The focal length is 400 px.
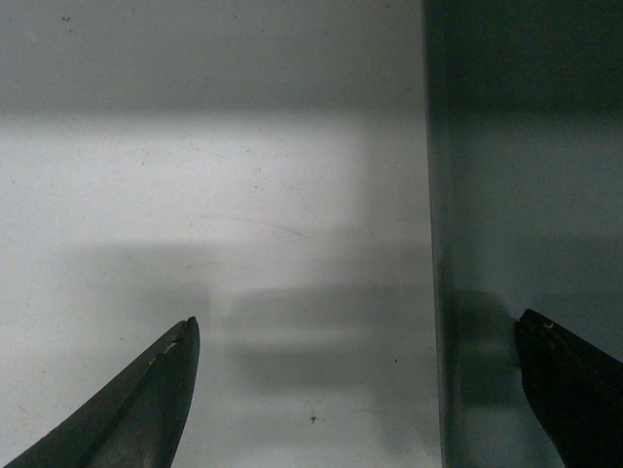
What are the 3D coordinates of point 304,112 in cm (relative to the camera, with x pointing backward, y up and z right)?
(-12.2, 4.0, -0.5)

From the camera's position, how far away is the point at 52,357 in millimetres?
112

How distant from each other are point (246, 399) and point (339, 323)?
33 millimetres

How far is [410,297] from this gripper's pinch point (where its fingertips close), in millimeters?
20

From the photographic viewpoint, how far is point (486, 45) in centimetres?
11.4

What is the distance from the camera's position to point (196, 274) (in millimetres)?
114

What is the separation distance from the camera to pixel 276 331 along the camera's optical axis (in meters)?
0.110

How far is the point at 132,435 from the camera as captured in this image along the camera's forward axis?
0.070 meters

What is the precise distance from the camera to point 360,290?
111 mm

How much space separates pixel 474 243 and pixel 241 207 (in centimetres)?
6.7

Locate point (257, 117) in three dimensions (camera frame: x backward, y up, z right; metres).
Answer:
(-0.122, 0.039, -0.020)

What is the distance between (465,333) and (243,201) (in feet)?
0.238

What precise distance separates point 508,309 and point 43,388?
131 mm

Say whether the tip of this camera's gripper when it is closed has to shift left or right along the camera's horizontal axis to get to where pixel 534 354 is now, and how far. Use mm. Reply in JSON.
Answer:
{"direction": "right", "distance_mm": 40}

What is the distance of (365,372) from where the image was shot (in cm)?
10.8

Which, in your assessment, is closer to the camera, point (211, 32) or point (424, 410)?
point (424, 410)

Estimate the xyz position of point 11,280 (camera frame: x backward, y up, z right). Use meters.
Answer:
(-0.115, -0.011, -0.092)

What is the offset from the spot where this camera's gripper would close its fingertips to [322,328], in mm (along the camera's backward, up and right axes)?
(-9, -1, -8)

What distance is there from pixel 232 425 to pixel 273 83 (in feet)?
0.336

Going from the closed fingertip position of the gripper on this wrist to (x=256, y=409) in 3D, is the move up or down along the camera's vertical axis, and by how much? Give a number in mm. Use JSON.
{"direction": "down", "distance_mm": 24}

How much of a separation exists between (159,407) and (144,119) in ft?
0.285

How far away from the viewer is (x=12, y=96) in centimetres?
12.6

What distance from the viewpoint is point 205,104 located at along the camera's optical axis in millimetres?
123
